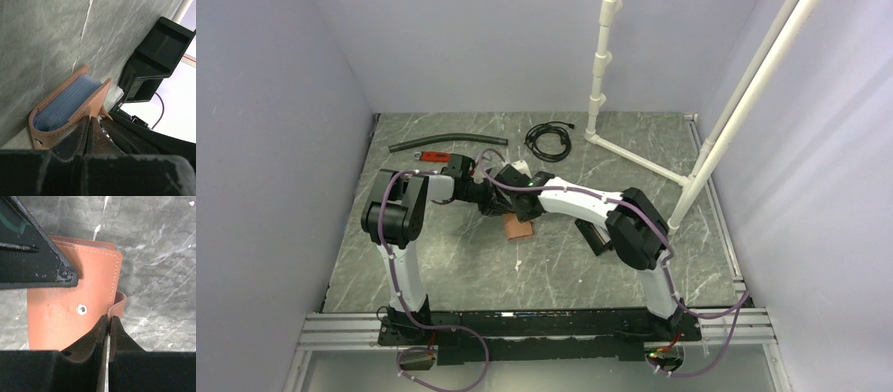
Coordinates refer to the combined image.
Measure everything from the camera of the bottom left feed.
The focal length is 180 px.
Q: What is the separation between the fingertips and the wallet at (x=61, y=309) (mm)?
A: 42 mm
